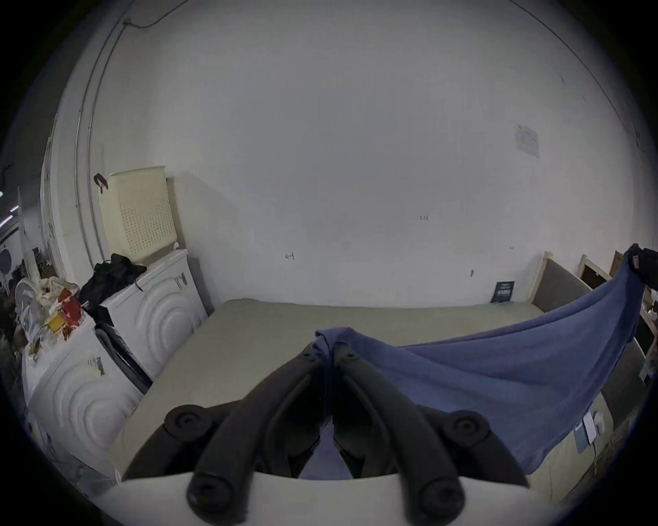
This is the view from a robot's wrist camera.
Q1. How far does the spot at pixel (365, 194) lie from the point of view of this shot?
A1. Approximately 79 cm.

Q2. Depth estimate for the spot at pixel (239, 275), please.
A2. Approximately 104 cm.

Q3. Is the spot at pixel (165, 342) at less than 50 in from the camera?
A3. Yep.

